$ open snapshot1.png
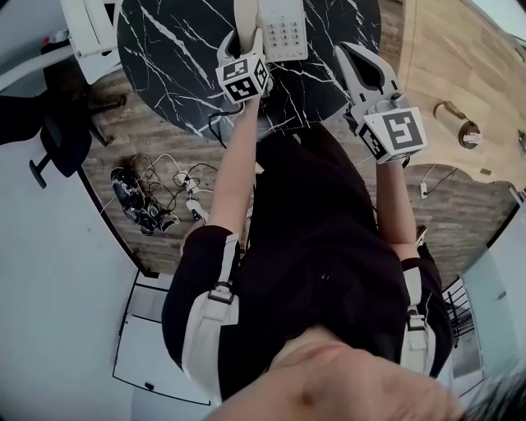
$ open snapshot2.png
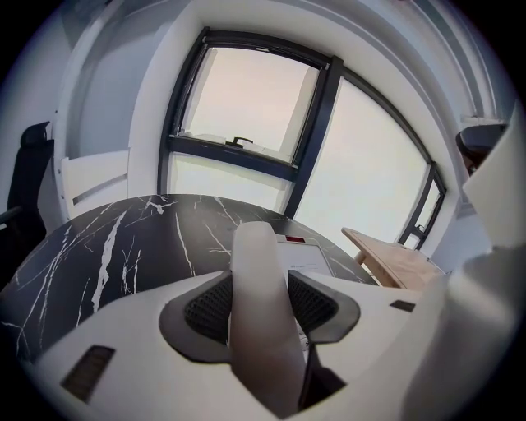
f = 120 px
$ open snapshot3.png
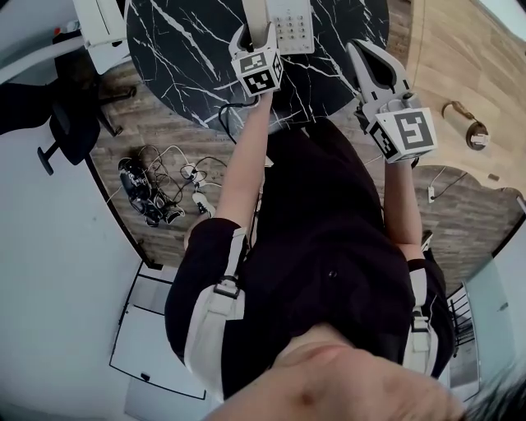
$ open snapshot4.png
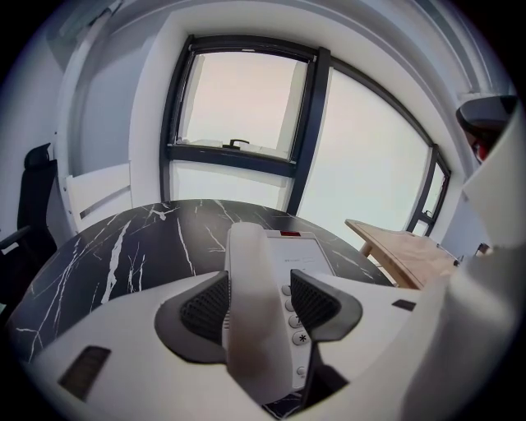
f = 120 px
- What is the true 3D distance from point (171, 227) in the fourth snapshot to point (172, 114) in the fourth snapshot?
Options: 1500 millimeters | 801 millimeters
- 801 millimeters
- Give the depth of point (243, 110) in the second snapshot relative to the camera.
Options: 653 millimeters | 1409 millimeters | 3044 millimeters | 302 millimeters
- 653 millimeters
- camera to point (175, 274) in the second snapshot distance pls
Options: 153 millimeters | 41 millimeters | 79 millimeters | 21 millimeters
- 153 millimeters
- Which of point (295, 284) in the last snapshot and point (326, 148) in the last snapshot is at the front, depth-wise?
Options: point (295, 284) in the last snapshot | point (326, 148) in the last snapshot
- point (295, 284) in the last snapshot
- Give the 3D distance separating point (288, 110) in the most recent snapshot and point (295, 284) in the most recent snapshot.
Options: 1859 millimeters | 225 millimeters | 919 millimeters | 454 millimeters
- 919 millimeters
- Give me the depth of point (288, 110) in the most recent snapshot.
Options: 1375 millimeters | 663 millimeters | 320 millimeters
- 663 millimeters
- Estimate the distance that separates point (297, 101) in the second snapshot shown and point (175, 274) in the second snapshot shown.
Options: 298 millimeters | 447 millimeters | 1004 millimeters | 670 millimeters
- 1004 millimeters
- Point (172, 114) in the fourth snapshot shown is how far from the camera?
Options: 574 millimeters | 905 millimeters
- 574 millimeters
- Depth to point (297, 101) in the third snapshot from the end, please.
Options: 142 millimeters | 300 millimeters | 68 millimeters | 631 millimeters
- 631 millimeters
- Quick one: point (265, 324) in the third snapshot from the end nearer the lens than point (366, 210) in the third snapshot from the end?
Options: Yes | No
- Yes
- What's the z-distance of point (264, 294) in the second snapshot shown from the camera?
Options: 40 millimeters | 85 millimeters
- 85 millimeters
